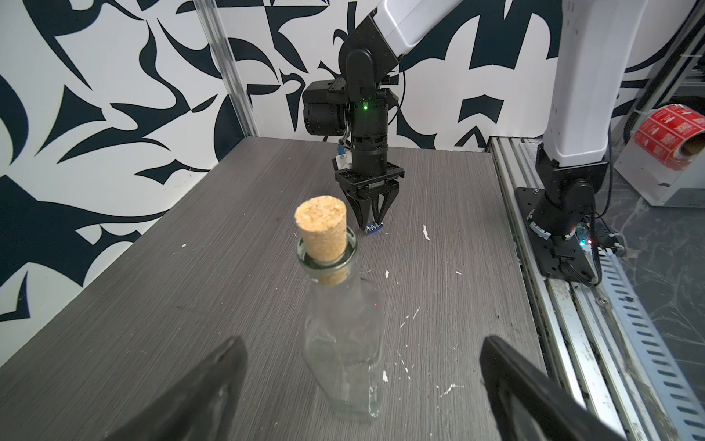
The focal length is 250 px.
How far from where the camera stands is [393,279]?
393 mm

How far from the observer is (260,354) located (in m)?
0.326

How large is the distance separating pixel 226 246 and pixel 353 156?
296 mm

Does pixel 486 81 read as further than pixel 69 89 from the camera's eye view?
Yes

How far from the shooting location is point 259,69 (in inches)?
26.05

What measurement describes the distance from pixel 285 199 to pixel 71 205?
1.125 feet

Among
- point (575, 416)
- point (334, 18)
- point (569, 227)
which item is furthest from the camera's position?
point (334, 18)

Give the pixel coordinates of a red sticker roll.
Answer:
[671,129]

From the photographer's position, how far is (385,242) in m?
0.447

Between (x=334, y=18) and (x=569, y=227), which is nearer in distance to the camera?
(x=569, y=227)

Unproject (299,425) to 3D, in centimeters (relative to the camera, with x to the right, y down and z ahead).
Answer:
(-6.6, 22.1, 27.3)

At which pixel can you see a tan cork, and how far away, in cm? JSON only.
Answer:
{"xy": [322, 229], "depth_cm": 10.2}

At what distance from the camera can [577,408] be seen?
62 mm

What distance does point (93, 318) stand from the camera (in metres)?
0.381

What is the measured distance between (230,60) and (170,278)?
535 mm

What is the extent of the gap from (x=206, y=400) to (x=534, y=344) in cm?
38.1

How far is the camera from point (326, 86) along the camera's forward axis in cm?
33.3

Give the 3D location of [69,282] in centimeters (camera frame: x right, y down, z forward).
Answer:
(-47.6, 10.9, 40.6)

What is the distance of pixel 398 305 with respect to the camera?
0.363 metres
